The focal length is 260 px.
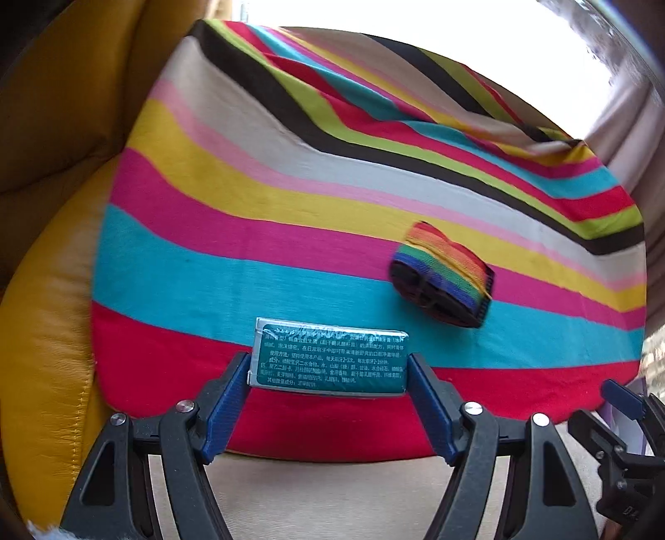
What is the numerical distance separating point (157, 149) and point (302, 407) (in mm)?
207

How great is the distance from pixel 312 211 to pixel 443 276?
122mm

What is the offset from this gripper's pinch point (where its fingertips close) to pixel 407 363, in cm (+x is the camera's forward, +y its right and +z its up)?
(-2.7, 3.5, 0.2)

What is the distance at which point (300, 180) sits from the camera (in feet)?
0.775

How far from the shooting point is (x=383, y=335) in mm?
108

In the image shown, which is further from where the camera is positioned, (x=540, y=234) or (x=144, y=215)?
(x=540, y=234)

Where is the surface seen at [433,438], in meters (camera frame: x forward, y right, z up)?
(0.073, 0.037, -0.052)

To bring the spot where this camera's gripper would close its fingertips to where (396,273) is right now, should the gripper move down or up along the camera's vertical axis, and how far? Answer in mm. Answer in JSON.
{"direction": "up", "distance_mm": 44}

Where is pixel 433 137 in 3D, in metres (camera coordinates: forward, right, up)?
(0.357, 0.182, 0.256)

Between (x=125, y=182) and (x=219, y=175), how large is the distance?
0.283ft

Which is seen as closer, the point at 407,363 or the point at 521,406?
the point at 407,363

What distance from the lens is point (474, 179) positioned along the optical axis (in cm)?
30.2

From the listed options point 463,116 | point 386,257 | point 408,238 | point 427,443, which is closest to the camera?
point 427,443

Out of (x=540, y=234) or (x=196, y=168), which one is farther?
(x=540, y=234)

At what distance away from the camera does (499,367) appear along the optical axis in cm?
16.2

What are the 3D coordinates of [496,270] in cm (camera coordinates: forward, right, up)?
(21.4, 16.7, 1.7)

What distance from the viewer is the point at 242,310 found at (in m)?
0.163

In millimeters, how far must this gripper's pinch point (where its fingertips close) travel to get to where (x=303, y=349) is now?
32

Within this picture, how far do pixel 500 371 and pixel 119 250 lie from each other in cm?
29.6

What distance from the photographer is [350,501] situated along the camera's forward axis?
106mm

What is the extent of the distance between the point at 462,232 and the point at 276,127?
22.3 cm

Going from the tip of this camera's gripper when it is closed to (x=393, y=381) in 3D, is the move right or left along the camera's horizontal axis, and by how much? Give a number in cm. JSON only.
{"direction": "right", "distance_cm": 2.8}

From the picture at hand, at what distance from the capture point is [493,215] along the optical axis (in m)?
0.263

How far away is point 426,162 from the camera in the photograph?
0.986ft

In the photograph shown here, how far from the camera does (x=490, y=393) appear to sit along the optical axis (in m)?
0.151

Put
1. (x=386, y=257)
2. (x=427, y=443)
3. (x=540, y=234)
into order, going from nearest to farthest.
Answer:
(x=427, y=443) < (x=386, y=257) < (x=540, y=234)
